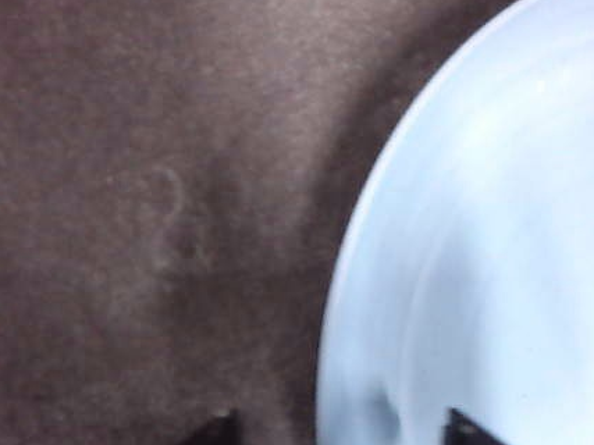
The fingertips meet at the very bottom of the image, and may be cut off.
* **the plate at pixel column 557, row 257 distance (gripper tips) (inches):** 3
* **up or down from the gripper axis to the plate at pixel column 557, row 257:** up
